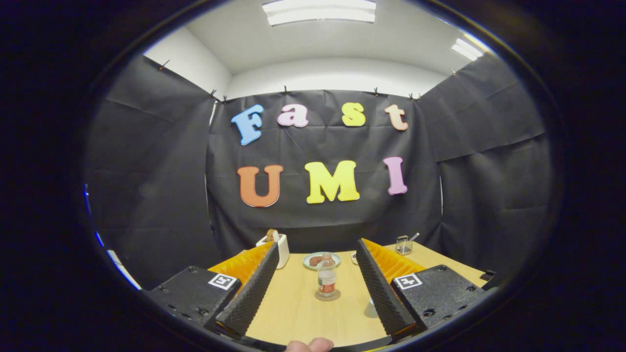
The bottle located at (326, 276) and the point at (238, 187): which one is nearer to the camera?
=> bottle located at (326, 276)
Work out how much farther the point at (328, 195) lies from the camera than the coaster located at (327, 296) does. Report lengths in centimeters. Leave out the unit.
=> 58.0
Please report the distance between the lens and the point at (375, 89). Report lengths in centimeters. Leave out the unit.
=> 123.3
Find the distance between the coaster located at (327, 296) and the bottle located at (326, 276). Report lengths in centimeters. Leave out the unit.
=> 12.9
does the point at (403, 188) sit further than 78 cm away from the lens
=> yes
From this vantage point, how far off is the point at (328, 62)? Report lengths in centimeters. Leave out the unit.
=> 155.4
